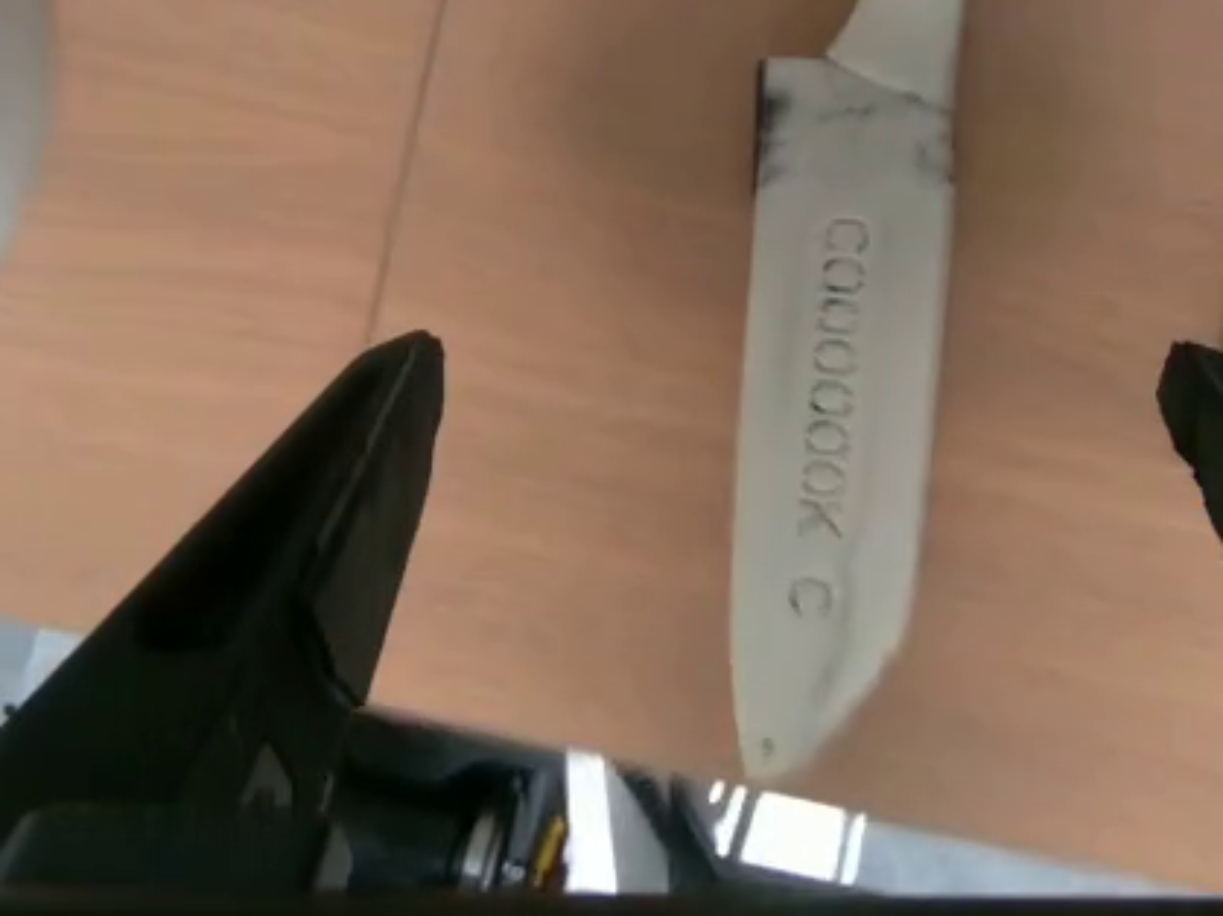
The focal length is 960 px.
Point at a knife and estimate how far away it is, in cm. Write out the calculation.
Position in the image: (850, 234)
Opposite edges: (748, 310), (942, 329)
Span in the image = √((942 - 748)² + (329 - 310)²) = 195 px
Physical span ≈ 4.3 cm
Distance from the camera = focal length × physical span / span in the image = 960 × 4.3 / 195 = 21.2 cm
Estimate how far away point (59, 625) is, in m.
0.221
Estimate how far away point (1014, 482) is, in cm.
21.4
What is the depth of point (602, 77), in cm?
22.3
